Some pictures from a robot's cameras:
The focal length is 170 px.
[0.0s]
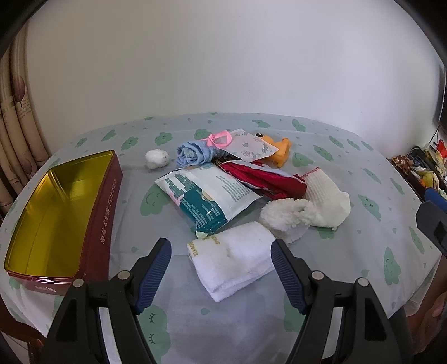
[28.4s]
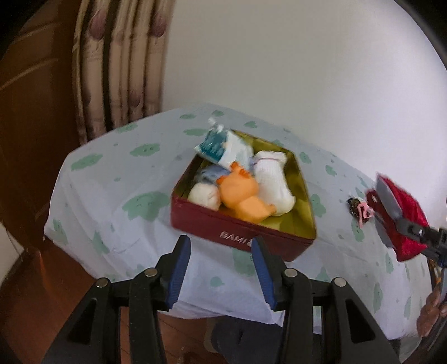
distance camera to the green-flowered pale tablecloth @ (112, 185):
23 cm
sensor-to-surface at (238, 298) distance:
16 cm
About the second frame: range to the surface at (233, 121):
54 cm
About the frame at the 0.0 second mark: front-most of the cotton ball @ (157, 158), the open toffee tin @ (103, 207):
The open toffee tin
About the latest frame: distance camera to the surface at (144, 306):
5 cm
